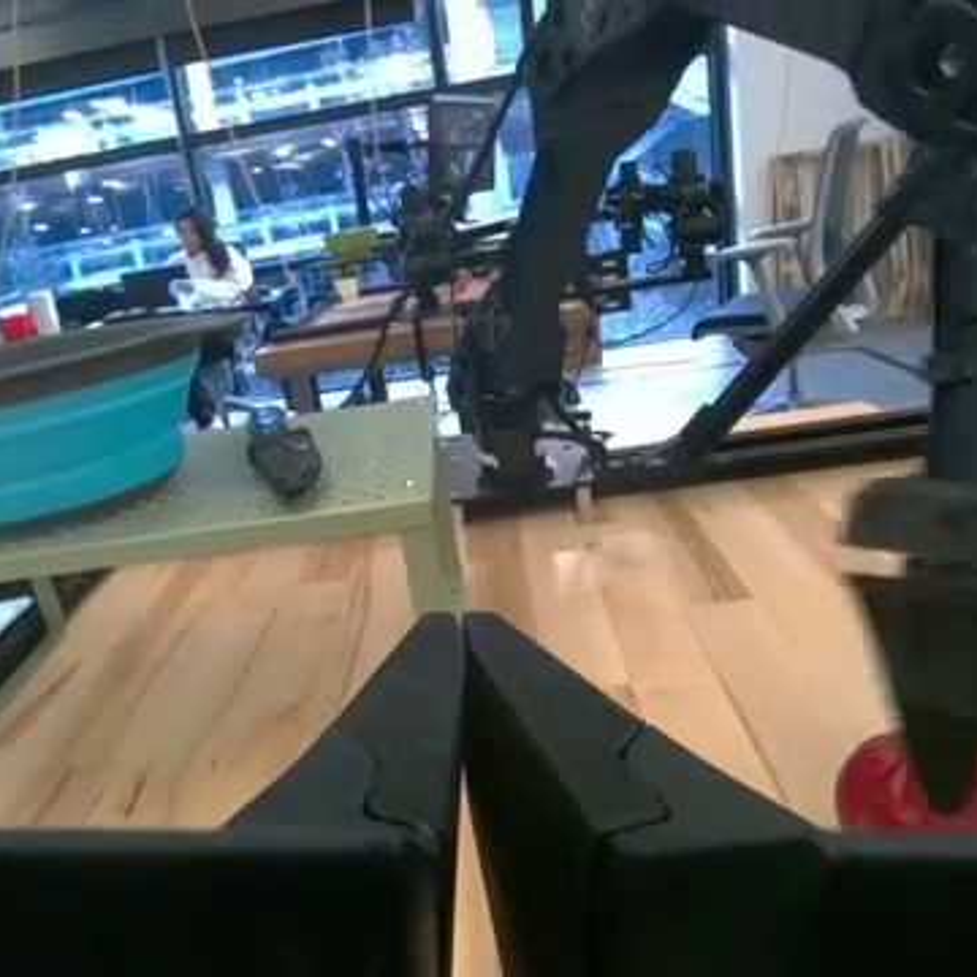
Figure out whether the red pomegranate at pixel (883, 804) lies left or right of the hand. Relative to the gripper, the red pomegranate at pixel (883, 804) is on the right.
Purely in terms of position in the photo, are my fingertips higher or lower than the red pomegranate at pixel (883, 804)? In the photo, the fingertips appear higher than the red pomegranate at pixel (883, 804).
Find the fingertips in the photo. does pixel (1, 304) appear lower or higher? In the photo, pixel (1, 304) appears higher than the fingertips.
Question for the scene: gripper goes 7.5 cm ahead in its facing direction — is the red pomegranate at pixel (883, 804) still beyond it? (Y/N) Y
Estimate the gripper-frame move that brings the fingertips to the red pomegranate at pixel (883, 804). In the end effector's own frame, reaching the red pomegranate at pixel (883, 804) takes a move of 15.0 cm right, 13.6 cm down and 13.7 cm forward.
